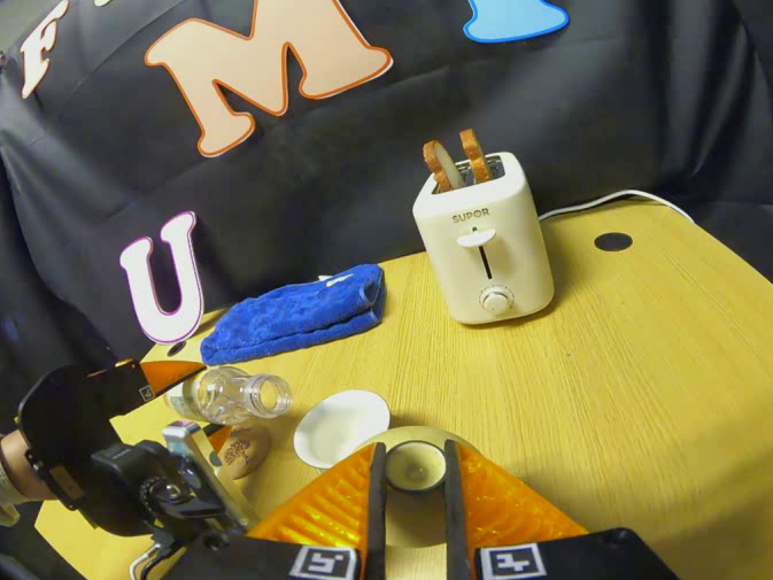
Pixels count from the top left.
<question>For a two-finger grasp, how wide is the white two-slot toaster?</question>
<answer>121 mm</answer>
<question>What distance is the white two-slot toaster from the camera at?</question>
<answer>348 mm</answer>
<question>Between the blue cloth at x=318, y=312 and the white two-slot toaster at x=477, y=217, how far is it?</question>
<answer>291 mm</answer>
